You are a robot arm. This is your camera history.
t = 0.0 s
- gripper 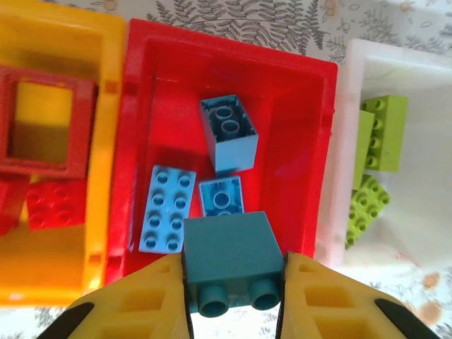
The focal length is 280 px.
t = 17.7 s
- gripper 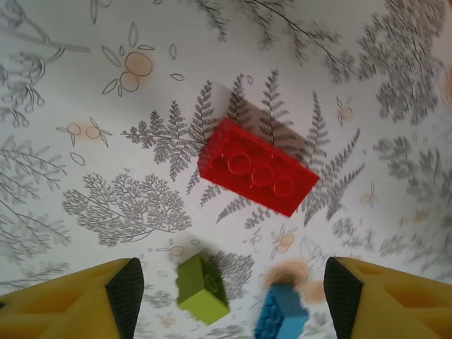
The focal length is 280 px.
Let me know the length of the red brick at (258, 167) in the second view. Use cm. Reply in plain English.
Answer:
I'd say 6.6 cm.
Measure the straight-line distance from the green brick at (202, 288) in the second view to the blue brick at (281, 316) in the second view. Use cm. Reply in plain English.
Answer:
Roughly 8.0 cm.
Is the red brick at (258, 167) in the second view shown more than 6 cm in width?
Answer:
No.
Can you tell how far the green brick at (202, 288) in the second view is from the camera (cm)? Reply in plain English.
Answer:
It's about 16.8 cm away.
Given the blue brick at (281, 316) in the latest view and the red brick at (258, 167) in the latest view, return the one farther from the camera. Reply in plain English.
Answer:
The blue brick lies farther out.
